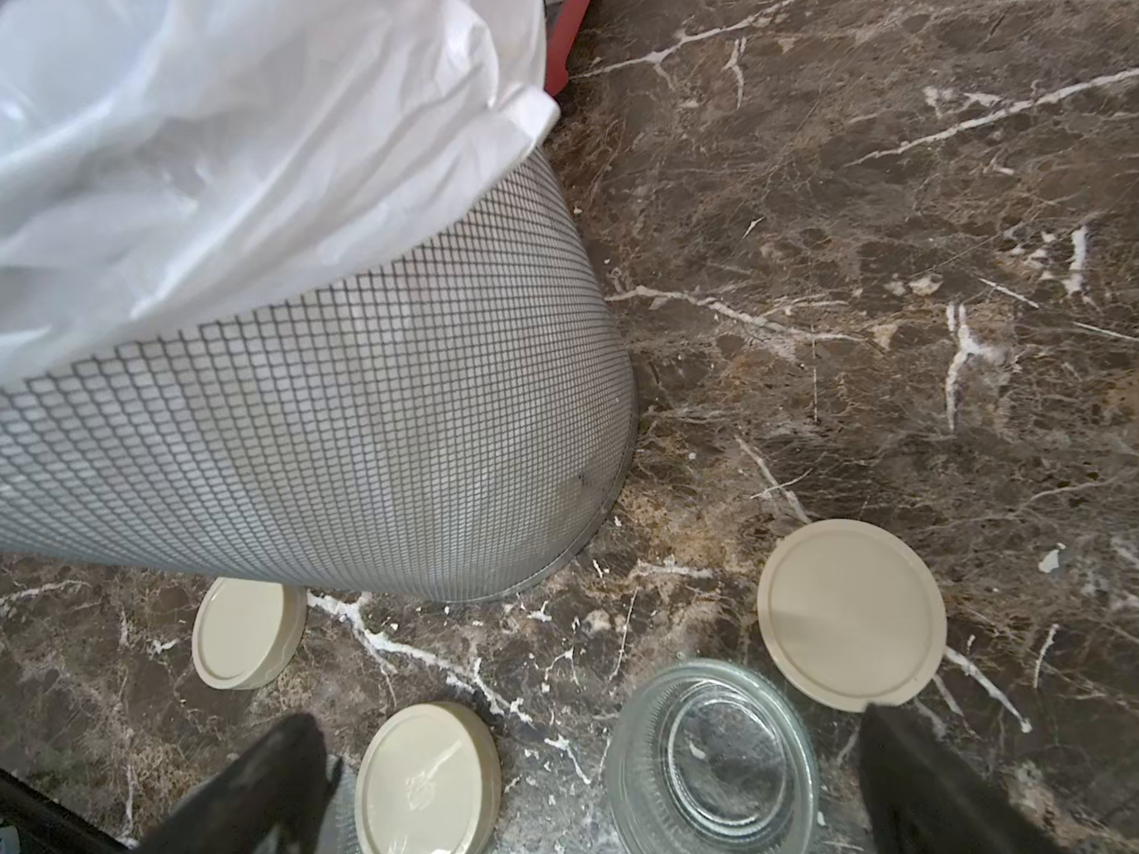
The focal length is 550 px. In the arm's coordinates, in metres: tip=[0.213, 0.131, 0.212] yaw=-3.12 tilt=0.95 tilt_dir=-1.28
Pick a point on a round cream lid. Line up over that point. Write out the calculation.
Round cream lid: pixel (851, 597)
Spot straight below the gripper: (742, 719)
Offset right in the picture ≈ 0.055 m
Offset up in the picture ≈ 0.048 m
Picture right, in the arm's axes = (cos(yaw), sin(yaw)) = (cos(-3.12), sin(-3.12)) = (-1.000, -0.022)
Picture up, in the arm's axes = (-sin(yaw), cos(yaw)) = (0.022, -1.000)
Move = offset right × picture right + offset up × picture up = 0.055 × (-1.000, -0.022) + 0.048 × (0.022, -1.000) = (-0.054, -0.049) m
Goal = tip + move = (0.213, 0.131) + (-0.054, -0.049) = (0.159, 0.082) m
Distance to move = √((-0.054)² + (-0.049)²) = 0.073 m
Lined up before the move (within 0.02 m)? 0.073 ≥ 0.02, so no
